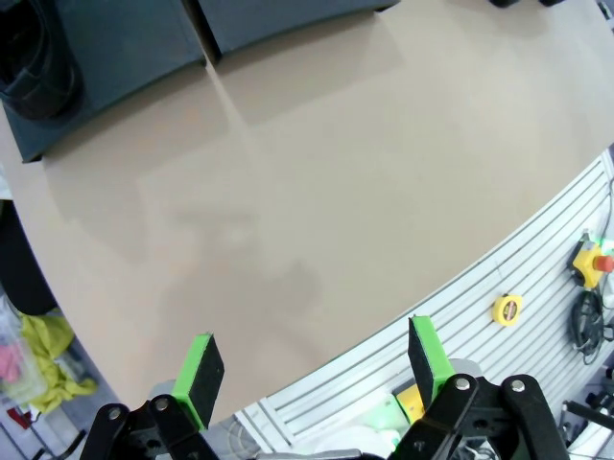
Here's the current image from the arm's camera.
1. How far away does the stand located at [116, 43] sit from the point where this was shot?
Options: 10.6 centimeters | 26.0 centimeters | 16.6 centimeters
26.0 centimeters
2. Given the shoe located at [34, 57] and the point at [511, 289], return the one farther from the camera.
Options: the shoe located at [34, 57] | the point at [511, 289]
the point at [511, 289]
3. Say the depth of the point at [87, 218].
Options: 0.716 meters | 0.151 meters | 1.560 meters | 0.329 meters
0.329 meters
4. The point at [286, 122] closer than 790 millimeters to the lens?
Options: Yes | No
Yes
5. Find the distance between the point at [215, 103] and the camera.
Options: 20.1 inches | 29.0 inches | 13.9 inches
13.9 inches
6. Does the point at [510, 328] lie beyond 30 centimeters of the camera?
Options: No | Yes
Yes
